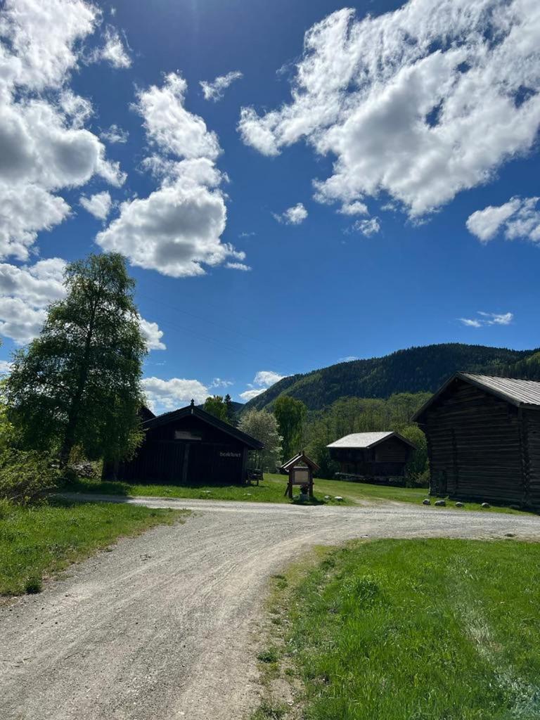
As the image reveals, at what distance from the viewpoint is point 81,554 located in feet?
32.6

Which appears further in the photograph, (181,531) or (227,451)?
(227,451)

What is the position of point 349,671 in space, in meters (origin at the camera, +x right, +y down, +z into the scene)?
(0.91, 3.59, 5.01)

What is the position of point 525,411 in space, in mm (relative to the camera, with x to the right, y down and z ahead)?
(15347, 3103, 26047)

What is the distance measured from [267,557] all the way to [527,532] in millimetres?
10746

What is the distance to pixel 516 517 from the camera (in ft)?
68.9

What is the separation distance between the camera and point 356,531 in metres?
15.1

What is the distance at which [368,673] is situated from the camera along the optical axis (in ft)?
16.0

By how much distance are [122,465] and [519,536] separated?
82.8 feet

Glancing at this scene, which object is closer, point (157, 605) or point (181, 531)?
point (157, 605)

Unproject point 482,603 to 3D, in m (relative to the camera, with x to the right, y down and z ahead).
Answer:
(3.53, 4.04, 7.20)

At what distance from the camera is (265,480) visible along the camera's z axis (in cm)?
3994

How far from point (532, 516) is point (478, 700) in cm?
2087

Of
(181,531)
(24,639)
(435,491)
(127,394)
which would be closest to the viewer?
(24,639)

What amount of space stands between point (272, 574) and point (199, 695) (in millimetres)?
4874

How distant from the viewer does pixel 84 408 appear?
25.7 meters

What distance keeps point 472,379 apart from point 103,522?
79.3ft

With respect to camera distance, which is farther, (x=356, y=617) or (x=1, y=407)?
(x=1, y=407)

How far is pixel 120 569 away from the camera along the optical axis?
896cm

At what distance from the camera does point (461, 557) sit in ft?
34.6

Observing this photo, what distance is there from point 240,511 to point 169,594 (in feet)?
36.8

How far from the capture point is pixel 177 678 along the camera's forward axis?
474cm

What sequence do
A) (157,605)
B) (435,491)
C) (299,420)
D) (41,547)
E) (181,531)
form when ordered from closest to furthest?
(157,605) < (41,547) < (181,531) < (435,491) < (299,420)
